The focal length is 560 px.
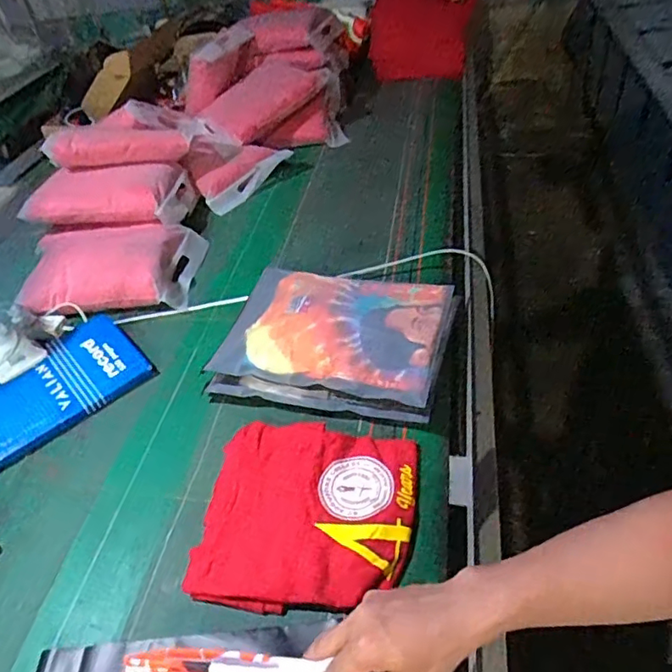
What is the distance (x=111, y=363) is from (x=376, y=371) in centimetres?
43.3

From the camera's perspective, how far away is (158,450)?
0.817 m

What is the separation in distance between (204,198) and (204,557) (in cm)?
86.5

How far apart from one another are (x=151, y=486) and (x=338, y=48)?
1.364m

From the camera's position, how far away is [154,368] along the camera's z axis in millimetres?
903

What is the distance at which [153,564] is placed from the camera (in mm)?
671

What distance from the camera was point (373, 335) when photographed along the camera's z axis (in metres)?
0.819

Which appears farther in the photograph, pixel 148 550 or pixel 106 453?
pixel 106 453

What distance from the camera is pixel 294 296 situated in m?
0.905

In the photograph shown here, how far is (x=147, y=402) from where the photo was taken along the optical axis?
872 millimetres

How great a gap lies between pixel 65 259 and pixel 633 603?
39.45 inches

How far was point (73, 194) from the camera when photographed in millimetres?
1124

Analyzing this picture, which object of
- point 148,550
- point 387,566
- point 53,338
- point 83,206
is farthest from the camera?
point 83,206

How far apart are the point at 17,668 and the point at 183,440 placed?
321 mm

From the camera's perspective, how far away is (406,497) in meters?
0.685

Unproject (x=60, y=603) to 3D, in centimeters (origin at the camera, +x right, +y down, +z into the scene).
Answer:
(-32.1, 31.2, 65.2)

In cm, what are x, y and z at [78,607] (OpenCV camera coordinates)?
(-29.6, 31.3, 64.3)

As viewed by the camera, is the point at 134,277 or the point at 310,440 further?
the point at 134,277

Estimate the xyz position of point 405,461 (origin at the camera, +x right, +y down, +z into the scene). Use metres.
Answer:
(0.089, 0.161, 0.720)

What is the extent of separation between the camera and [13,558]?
69.7 cm

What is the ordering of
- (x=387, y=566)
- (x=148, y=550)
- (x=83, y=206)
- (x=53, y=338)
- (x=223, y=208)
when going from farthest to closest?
(x=223, y=208), (x=83, y=206), (x=53, y=338), (x=148, y=550), (x=387, y=566)

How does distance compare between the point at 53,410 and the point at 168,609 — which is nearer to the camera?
the point at 168,609

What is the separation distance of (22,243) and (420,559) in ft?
3.298
